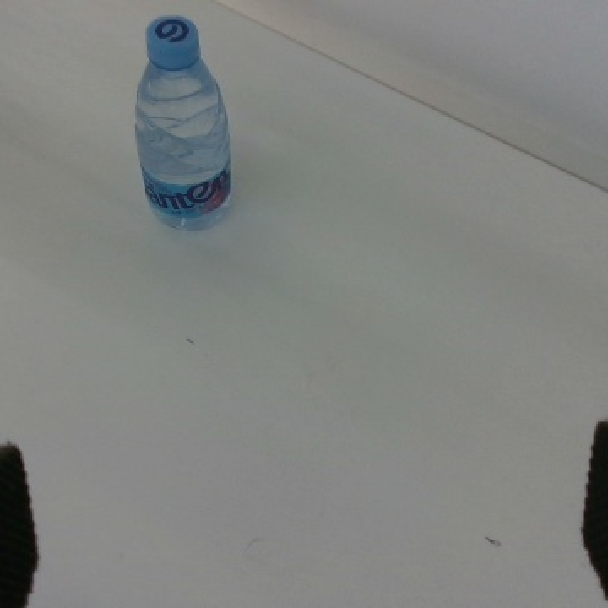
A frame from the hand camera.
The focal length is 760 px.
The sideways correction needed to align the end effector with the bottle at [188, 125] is 6.8 cm to the left.
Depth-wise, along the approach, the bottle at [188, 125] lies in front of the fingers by 41.7 cm.
